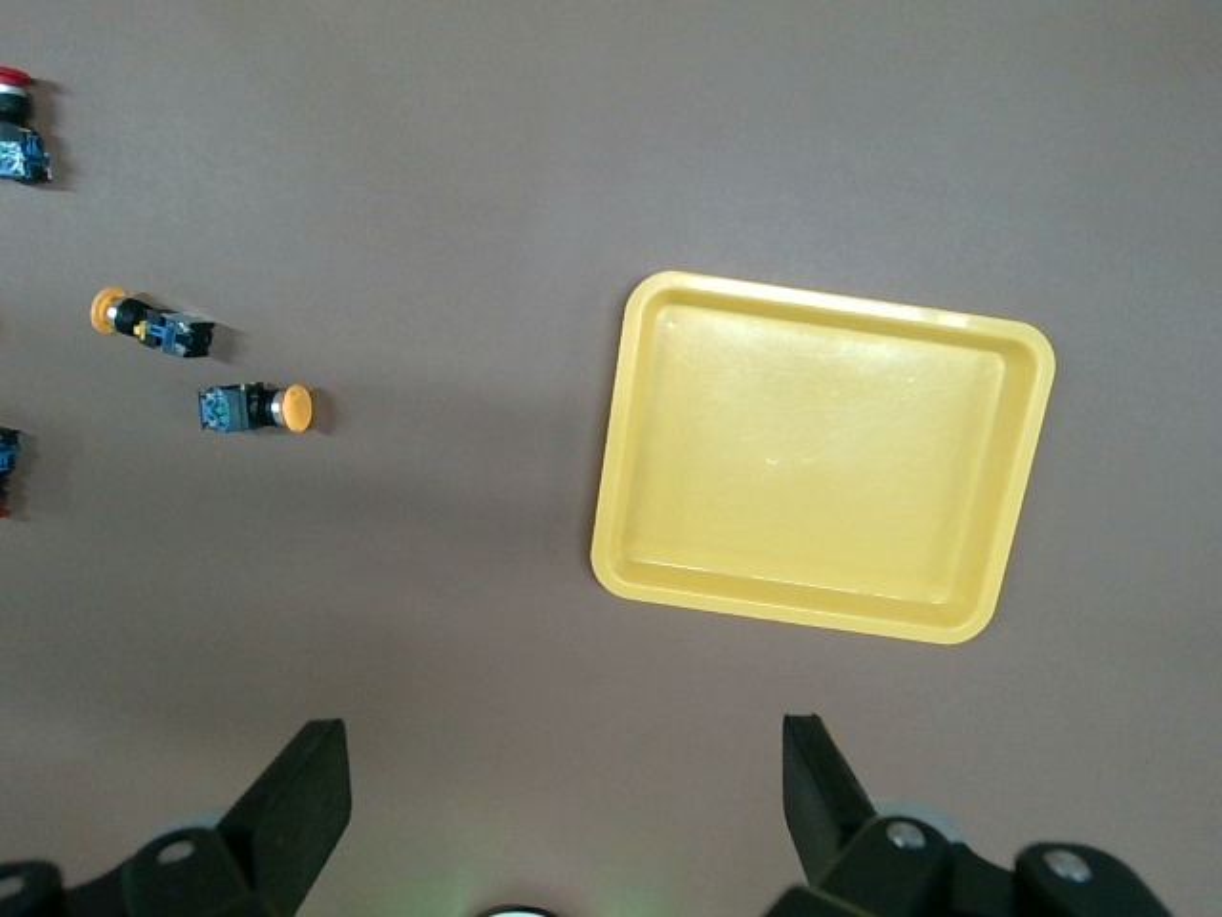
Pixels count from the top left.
Q1. With the gripper opened to 51 centimetres, will the yellow tray at 816,463 fit between the fingers? Yes or no?
A1. yes

